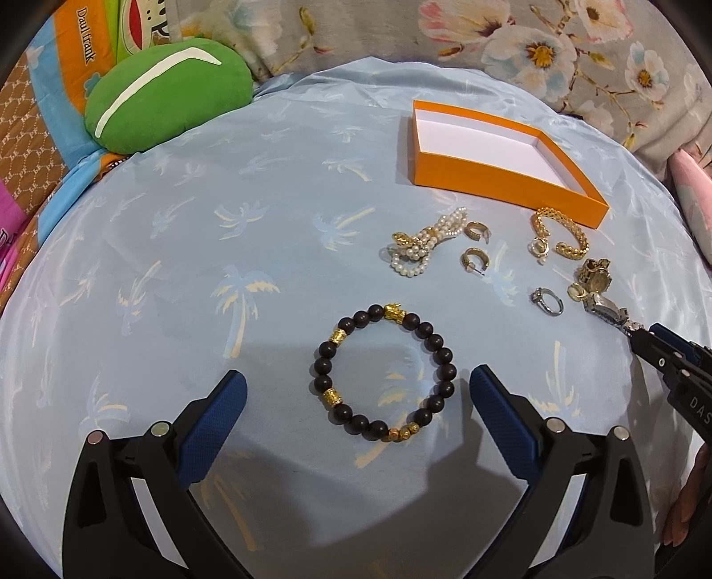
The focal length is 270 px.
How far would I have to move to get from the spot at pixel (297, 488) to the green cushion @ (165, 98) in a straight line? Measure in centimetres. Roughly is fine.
Roughly 55 centimetres in a straight line.
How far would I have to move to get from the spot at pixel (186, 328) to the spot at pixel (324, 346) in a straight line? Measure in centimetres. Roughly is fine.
Roughly 8 centimetres in a straight line.
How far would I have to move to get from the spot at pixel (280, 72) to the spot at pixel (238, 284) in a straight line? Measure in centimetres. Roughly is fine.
Roughly 56 centimetres in a straight line.
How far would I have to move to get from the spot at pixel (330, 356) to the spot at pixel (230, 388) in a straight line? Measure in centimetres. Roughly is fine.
Roughly 5 centimetres in a straight line.
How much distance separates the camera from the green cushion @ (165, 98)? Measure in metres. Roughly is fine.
Looks like 0.30 metres.
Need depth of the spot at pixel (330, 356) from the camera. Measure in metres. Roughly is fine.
0.12 metres.
